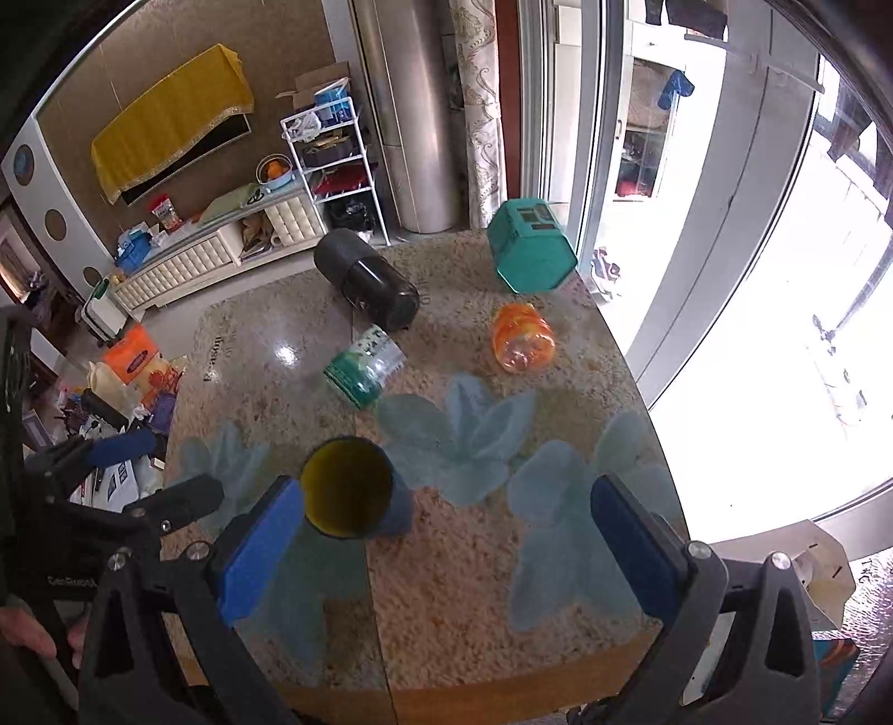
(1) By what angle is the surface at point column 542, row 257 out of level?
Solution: 90 degrees.
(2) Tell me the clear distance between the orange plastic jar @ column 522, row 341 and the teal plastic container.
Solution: 6.9cm.
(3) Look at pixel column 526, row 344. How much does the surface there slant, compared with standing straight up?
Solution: 10 degrees.
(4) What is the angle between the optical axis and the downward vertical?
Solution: 34 degrees.
